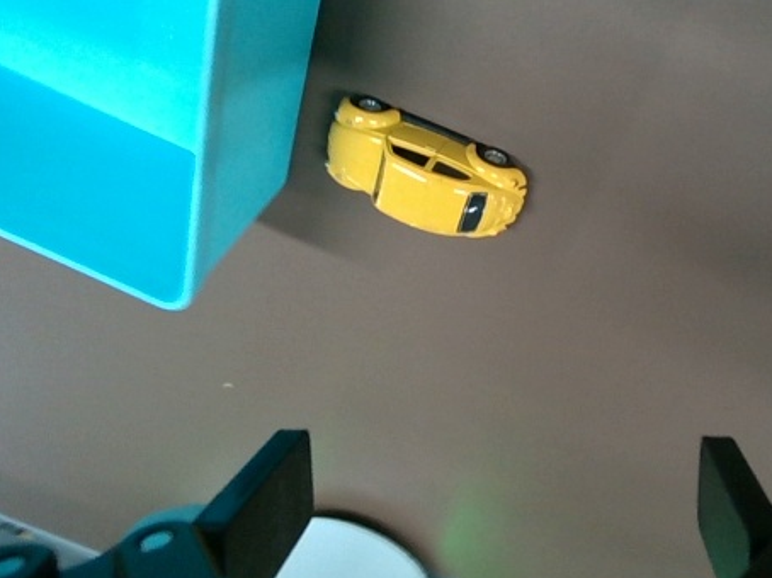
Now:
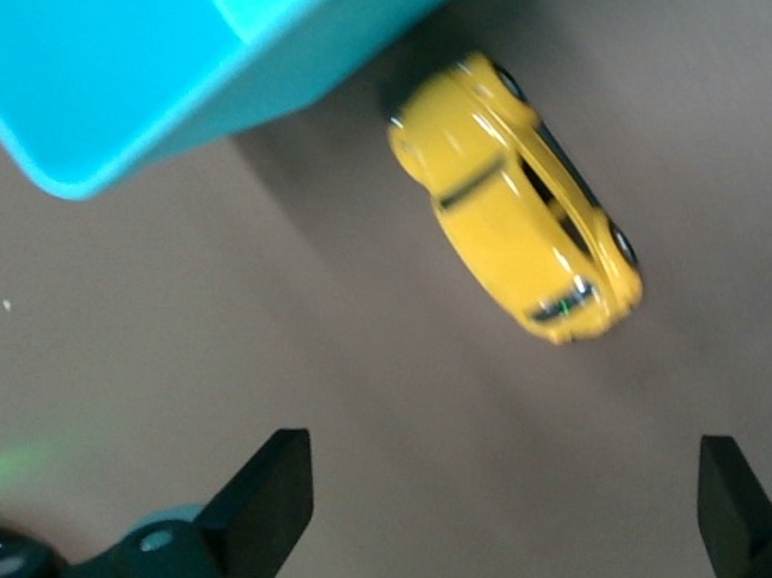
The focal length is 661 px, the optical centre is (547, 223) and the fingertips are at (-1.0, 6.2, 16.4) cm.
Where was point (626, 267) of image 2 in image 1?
[502, 169]
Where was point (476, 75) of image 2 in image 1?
[345, 114]
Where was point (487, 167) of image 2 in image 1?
[379, 163]
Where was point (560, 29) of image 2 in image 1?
[377, 54]
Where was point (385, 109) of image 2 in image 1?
[324, 159]
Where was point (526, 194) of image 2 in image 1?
[406, 166]
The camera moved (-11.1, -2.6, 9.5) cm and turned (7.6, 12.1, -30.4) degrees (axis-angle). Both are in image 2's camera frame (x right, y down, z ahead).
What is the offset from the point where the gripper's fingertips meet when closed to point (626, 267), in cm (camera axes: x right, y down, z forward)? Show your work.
In image 1: (502, 169)
Lens distortion: small
Without the rotation = (502, 169) rotated by (-7.6, -12.1, 30.4) degrees = (377, 200)
Disparity in x = 377 - 626 = -249 px
Pixels from centre = 377 - 547 = -170 px
Depth = (focal length · move right - pixels from centre · move ahead) / disparity = (661 · (-11.1) - (-170) · 9.5) / (-249) = (-7337.1 - (-1615)) / (-249) = -5722.1 / (-249) = 23.0 cm
Right of the camera = (x - centre x) · depth / focal length = (626 - 547) · 23.0 / 661 = 2.7 cm
Down from the camera = (y - centre y) · depth / focal length = (267 - 223) · 23.0 / 661 = 1.5 cm
Offset = (right, down, depth) - fingertips = (2.7, 1.5, 23.0) - (-1.0, 6.2, 16.4) = (3.7, -4.7, 6.6) cm
Between the fingers? no
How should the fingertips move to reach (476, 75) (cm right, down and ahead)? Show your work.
In image 1: (345, 114)
Lens distortion: small
Without the rotation = (345, 114) rotated by (-7.6, -12.1, 30.4) degrees = (261, 65)
Disparity in x = 261 - 476 = -215 px
Pixels from centre = 261 - 547 = -286 px
Depth = (focal length · move right - pixels from centre · move ahead) / disparity = (661 · (-11.1) - (-286) · 9.5) / (-215) = (-7337.1 - (-2717)) / (-215) = -4620.1 / (-215) = 21.5 cm
Right of the camera = (x - centre x) · depth / focal length = (476 - 547) · 21.5 / 661 = -2.3 cm
Down from the camera = (y - centre y) · depth / focal length = (75 - 223) · 21.5 / 661 = -4.8 cm
Offset = (right, down, depth) - fingertips = (-2.3, -4.8, 21.5) - (-1.0, 6.2, 16.4) = (-1.3, -11.0, 5.1) cm
Between the fingers? no
